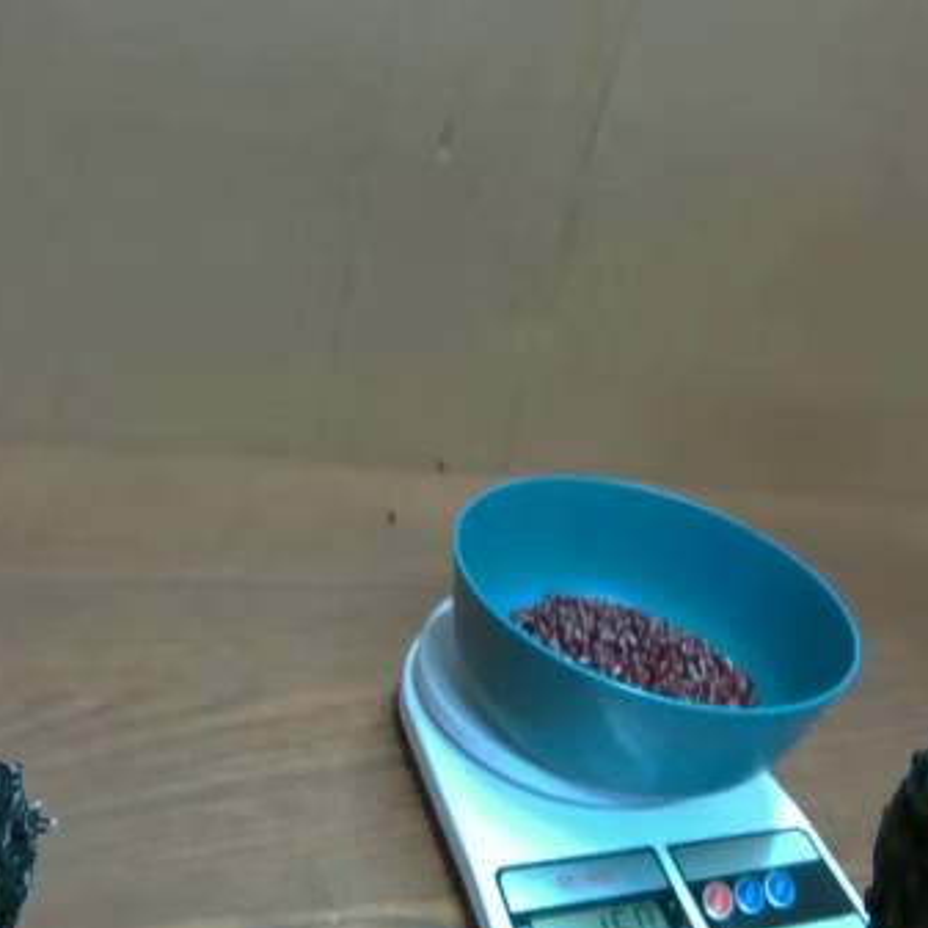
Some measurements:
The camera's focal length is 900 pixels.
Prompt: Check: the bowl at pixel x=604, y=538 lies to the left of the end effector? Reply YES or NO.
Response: NO

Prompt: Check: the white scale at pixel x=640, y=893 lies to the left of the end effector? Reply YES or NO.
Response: NO

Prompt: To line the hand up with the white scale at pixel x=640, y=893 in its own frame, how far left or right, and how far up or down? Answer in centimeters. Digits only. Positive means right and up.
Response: 6.3, -20.0

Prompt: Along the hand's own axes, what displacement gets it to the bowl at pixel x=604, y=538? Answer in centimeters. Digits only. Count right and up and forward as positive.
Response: 6.8, -14.3, 32.3

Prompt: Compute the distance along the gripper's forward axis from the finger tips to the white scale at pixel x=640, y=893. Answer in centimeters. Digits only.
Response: 15.7

